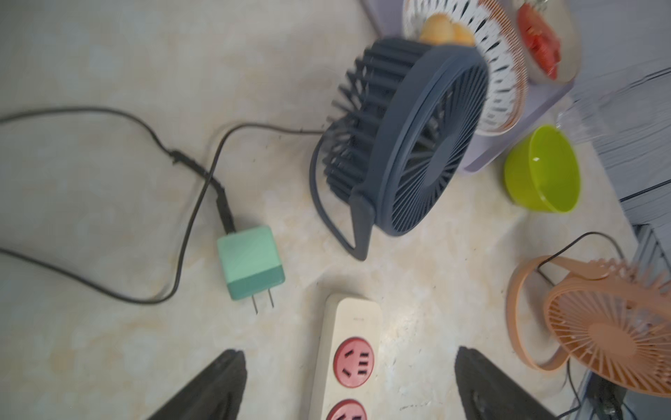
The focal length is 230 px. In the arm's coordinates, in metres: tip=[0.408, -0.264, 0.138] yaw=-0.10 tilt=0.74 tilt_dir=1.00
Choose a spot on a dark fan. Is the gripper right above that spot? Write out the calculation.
Dark fan: pixel (399, 139)
Spot straight below the gripper: (288, 305)
Offset right in the picture ≈ 0.033 m
Offset up in the picture ≈ 0.094 m
Picture right, in the arm's axes = (cos(yaw), sin(yaw)) = (cos(-0.10), sin(-0.10)) = (0.995, -0.100)
Picture up, in the arm's axes = (-sin(yaw), cos(yaw)) = (0.100, 0.995)
Move = offset right · picture right + offset up · picture up = 0.033 · (0.995, -0.100) + 0.094 · (0.100, 0.995) = (0.042, 0.090) m
New position = tip + move = (0.408, -0.264) + (0.042, 0.090) = (0.450, -0.174) m
Length of the move = √(0.042² + 0.090²) = 0.099 m
Lined up (within 0.02 m)? 0.099 ≥ 0.02, so no
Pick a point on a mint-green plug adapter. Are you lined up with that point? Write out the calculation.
Mint-green plug adapter: pixel (248, 248)
Spot straight below the gripper: (288, 305)
Offset right in the picture ≈ -0.036 m
Offset up in the picture ≈ 0.045 m
Picture right, in the arm's axes = (cos(yaw), sin(yaw)) = (cos(-0.10), sin(-0.10)) = (0.995, -0.100)
Picture up, in the arm's axes = (-sin(yaw), cos(yaw)) = (0.100, 0.995)
Move = offset right · picture right + offset up · picture up = -0.036 · (0.995, -0.100) + 0.045 · (0.100, 0.995) = (-0.031, 0.048) m
New position = tip + move = (0.408, -0.264) + (-0.031, 0.048) = (0.377, -0.216) m
Length of the move = √((-0.031)² + 0.048²) = 0.057 m
Lined up (within 0.02 m)? 0.057 ≥ 0.02, so no
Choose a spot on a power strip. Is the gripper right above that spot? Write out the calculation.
Power strip: pixel (346, 384)
Spot straight below the gripper: (288, 305)
Offset right in the picture ≈ 0.044 m
Offset up in the picture ≈ -0.056 m
Picture right, in the arm's axes = (cos(yaw), sin(yaw)) = (cos(-0.10), sin(-0.10)) = (0.995, -0.100)
Picture up, in the arm's axes = (-sin(yaw), cos(yaw)) = (0.100, 0.995)
Move = offset right · picture right + offset up · picture up = 0.044 · (0.995, -0.100) + (-0.056) · (0.100, 0.995) = (0.038, -0.060) m
New position = tip + move = (0.408, -0.264) + (0.038, -0.060) = (0.446, -0.324) m
Length of the move = √(0.038² + (-0.060)²) = 0.071 m
Lined up (within 0.02 m)? 0.071 ≥ 0.02, so no
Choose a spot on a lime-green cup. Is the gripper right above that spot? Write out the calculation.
Lime-green cup: pixel (541, 172)
Spot straight below the gripper: (288, 305)
Offset right in the picture ≈ 0.352 m
Offset up in the picture ≈ 0.156 m
Picture right, in the arm's axes = (cos(yaw), sin(yaw)) = (cos(-0.10), sin(-0.10)) = (0.995, -0.100)
Picture up, in the arm's axes = (-sin(yaw), cos(yaw)) = (0.100, 0.995)
Move = offset right · picture right + offset up · picture up = 0.352 · (0.995, -0.100) + 0.156 · (0.100, 0.995) = (0.366, 0.120) m
New position = tip + move = (0.408, -0.264) + (0.366, 0.120) = (0.774, -0.144) m
Length of the move = √(0.366² + 0.120²) = 0.385 m
Lined up (within 0.02 m)? 0.385 ≥ 0.02, so no
